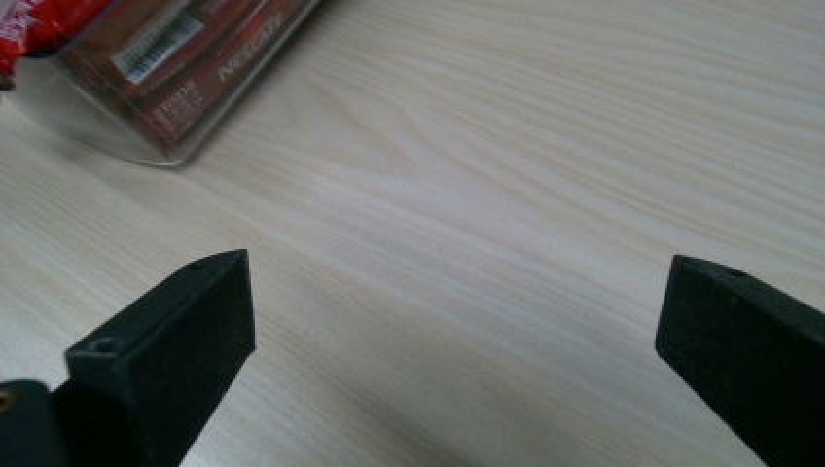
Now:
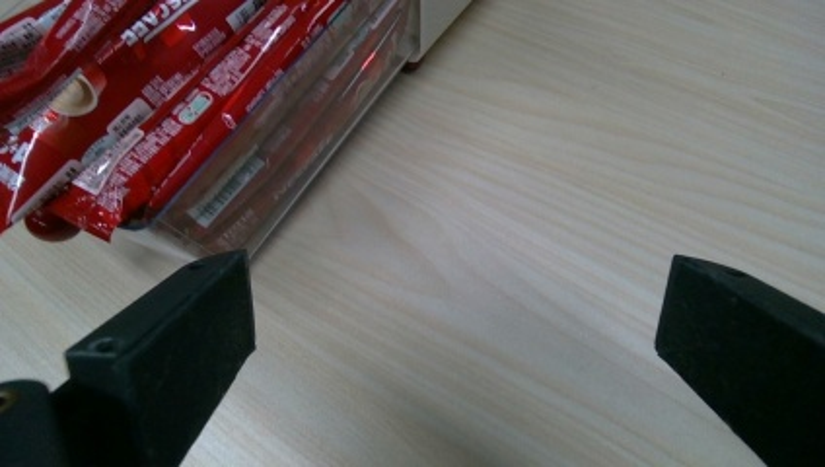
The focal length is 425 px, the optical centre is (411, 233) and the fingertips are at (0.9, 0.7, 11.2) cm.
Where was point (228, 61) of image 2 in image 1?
out of view
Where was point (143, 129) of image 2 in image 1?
out of view
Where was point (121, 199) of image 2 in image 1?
[25, 27]
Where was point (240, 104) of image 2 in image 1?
out of view
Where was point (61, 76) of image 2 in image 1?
out of view
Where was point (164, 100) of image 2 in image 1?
out of view
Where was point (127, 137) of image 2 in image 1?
out of view
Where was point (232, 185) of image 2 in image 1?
[165, 43]
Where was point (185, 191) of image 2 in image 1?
[103, 21]
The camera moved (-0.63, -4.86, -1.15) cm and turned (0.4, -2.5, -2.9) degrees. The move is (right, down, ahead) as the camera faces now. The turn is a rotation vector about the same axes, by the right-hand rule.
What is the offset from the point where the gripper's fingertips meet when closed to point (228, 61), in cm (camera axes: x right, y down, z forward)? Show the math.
In image 1: out of view, so can't triangulate
Depth by eye ≈ 14.9 cm
Right of the camera = (x − centre x) × depth ÷ focal length = (228 − 411) × 14.9 ÷ 425 = -6.4 cm
Down from the camera = (y − centre y) × depth ÷ focal length = (61 − 233) × 14.9 ÷ 425 = -6.0 cm
Offset = (right, down, depth) − fingertips = (-6.4, -6.0, 14.9) − (0.9, 0.7, 11.2) = (-7.3, -6.7, 3.7) cm
Would closing now pinch that exact spot? no
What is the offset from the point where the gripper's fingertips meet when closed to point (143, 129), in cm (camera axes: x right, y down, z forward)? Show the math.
In image 1: out of view, so can't triangulate
Depth by eye ≈ 13.7 cm
Right of the camera ≈ -8.8 cm
Down from the camera ≈ -3.4 cm
Offset = (right, down, depth) − fingertips = (-8.8, -3.4, 13.7) − (0.9, 0.7, 11.2) = (-9.7, -4.1, 2.5) cm
Would closing now pinch that exact spot? no
